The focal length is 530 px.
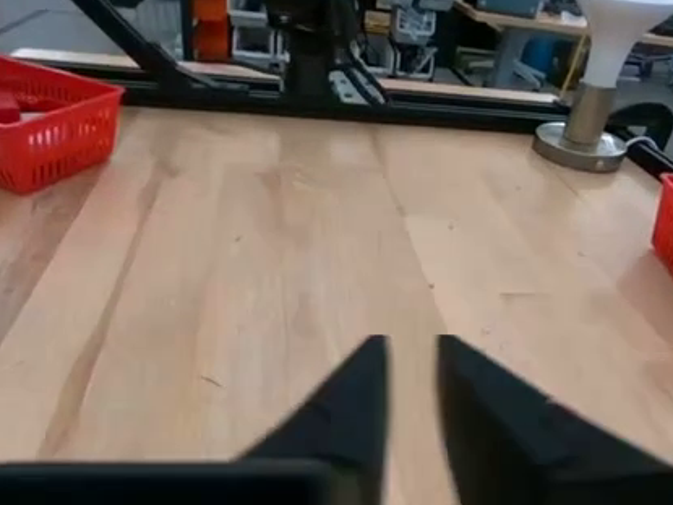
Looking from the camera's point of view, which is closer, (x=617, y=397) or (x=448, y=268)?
(x=617, y=397)

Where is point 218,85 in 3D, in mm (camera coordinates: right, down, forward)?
(-125, -177, 569)

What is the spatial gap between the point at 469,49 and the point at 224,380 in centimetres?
350.5

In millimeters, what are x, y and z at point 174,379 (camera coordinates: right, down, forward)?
(-78, 61, 257)

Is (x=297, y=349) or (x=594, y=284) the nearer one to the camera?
(x=297, y=349)

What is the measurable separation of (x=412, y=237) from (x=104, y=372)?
226 mm

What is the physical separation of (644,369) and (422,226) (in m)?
0.181

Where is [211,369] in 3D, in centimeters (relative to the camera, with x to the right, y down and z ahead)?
(-6.2, 5.8, 26.4)

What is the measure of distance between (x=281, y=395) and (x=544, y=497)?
21.0 cm

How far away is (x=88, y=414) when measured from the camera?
23.4 centimetres

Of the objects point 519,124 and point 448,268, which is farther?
point 519,124

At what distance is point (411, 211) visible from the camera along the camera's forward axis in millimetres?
425

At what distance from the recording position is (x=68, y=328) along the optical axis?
0.279m

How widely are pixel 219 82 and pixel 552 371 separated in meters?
0.462

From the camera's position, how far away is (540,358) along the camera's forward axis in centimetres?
29.3

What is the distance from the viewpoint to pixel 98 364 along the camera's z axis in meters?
0.260

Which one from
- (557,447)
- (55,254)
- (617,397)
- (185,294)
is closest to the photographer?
(557,447)

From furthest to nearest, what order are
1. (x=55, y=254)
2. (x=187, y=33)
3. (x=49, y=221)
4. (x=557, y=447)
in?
(x=187, y=33) > (x=49, y=221) > (x=55, y=254) > (x=557, y=447)

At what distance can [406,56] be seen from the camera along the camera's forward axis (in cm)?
206.4

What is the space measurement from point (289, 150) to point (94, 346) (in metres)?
0.286

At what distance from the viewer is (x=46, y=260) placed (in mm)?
324

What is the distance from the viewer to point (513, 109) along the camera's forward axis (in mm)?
640

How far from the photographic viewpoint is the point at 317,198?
427 mm
